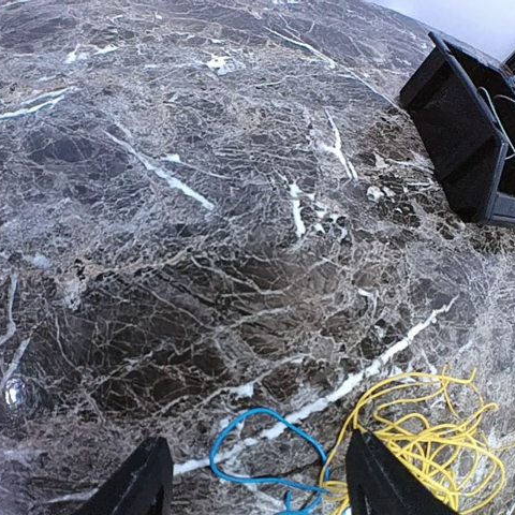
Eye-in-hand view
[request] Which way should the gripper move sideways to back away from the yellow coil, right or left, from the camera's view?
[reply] Left
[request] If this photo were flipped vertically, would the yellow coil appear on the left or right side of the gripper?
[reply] Right
